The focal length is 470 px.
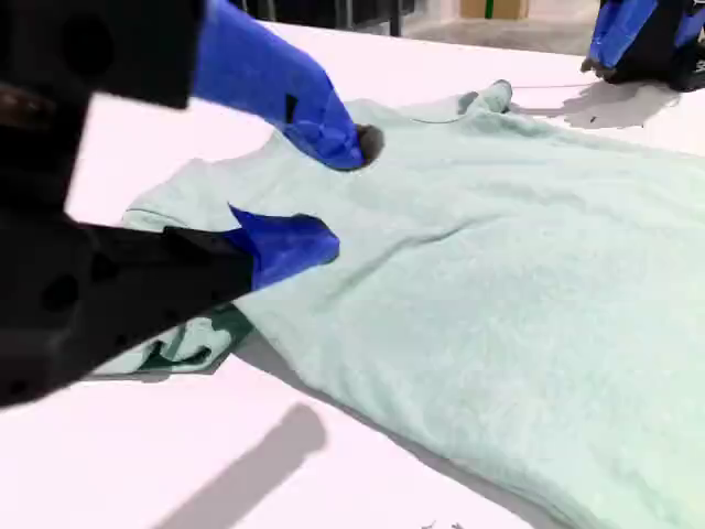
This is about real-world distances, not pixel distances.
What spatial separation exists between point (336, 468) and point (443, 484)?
0.095 ft

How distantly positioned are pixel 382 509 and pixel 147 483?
63mm

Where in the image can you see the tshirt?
[518, 277]

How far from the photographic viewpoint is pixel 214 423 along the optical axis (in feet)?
0.467

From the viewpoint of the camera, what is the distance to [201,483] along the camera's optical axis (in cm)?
12.8

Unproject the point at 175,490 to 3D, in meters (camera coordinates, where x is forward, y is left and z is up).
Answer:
(0.127, 0.053, -0.068)

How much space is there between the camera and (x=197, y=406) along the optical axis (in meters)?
0.147

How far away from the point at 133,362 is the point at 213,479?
5.1 cm

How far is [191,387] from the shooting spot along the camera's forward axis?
0.153 metres

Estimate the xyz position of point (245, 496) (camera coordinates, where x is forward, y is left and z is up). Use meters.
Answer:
(0.126, 0.034, -0.069)

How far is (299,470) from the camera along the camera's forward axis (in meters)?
0.131

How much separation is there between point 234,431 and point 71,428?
48 mm

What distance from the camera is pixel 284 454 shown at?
13.4 cm

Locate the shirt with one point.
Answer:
(573, 209)

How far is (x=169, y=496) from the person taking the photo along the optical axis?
12.6 cm

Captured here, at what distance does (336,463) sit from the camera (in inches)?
5.19
